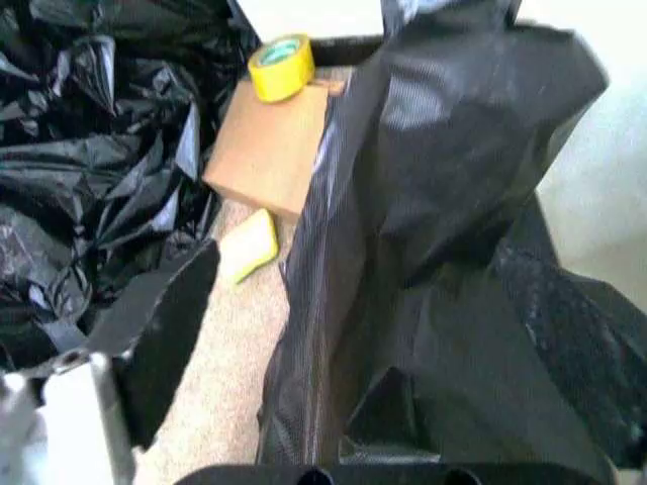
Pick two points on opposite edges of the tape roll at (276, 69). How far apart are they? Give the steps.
Real size ≈ 11.6 cm
Edge pixels: (252, 77), (313, 59)
Apparent size = √((313 - 252)² + (77 - 59)²) = 64 px
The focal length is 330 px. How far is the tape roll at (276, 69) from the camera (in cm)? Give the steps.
Distance from the camera = focal length · real size / apparent size = 330 · 11.6 / 64 = 59.8 cm
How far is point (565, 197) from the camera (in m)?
0.297
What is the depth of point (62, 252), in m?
0.669
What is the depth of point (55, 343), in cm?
66.8
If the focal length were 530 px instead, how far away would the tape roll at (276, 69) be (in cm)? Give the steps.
Distance from the camera = focal length · real size / apparent size = 530 · 11.6 / 64 = 96.1 cm
